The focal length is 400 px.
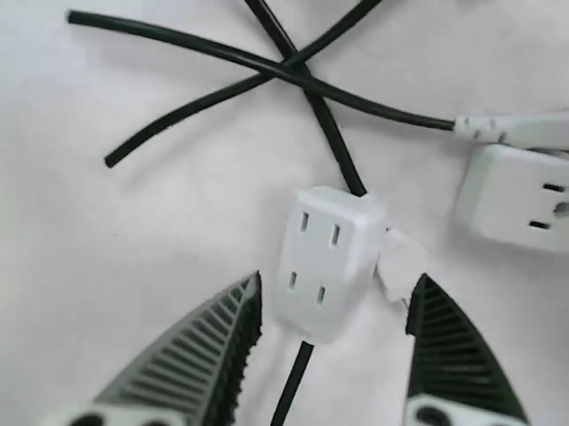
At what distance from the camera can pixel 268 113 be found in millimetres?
144

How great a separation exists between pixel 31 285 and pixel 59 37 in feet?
0.334

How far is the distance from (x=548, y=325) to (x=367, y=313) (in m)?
0.068

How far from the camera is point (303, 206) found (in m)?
0.132

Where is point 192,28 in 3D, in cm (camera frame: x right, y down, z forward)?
(-3.2, -6.4, 13.9)

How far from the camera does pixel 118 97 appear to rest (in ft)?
0.484

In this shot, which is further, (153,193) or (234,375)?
(153,193)

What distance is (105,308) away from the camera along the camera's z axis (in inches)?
6.77

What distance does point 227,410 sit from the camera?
87mm

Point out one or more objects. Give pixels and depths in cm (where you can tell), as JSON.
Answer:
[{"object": "black cord", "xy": [290, 390]}, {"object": "white four-slot socket block", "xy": [328, 260], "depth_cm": 13.1}, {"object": "table", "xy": [133, 248], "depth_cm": 16.3}]

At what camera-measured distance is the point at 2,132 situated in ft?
0.510

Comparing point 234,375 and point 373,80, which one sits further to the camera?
point 373,80

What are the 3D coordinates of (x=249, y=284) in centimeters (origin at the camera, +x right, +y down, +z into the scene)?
(-1.1, 2.1, 11.9)

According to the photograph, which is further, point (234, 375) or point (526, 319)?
point (526, 319)

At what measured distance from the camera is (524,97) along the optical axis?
0.440 ft

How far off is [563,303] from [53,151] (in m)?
0.202

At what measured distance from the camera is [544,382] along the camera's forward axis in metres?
0.160
